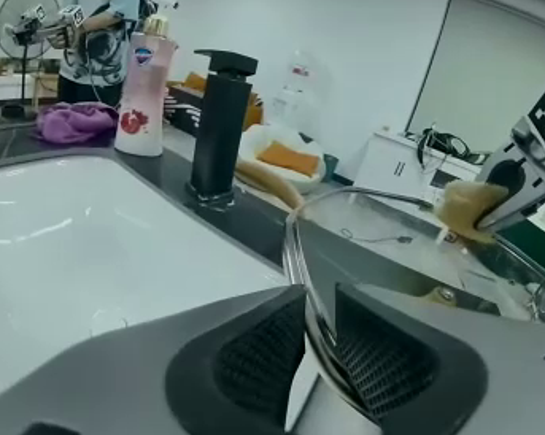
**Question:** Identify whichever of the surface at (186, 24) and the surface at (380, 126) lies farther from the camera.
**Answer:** The surface at (186, 24).

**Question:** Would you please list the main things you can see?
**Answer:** Sink, faucet, pump bottle, purple cloth, chair, orange cushion, white cabinet, person

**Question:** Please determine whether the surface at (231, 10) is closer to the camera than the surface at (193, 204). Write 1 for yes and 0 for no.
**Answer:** 0

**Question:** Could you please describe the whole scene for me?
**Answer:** The view looks across a white basin set in a dark countertop, with a tall fixture, a pump bottle and a purple cloth along its far side. A gripper with textured dark pads is in the foreground, with a thin metal rim between its jaws. Behind the counter are a person, a white chair with an orange cushion, and a white cabinet.

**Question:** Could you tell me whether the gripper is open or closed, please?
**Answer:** Nearly closed, around a thin metal rim

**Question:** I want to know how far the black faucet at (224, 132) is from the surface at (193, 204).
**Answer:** About 0.3 feet.

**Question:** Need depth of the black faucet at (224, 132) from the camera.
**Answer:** About 0.9 feet.

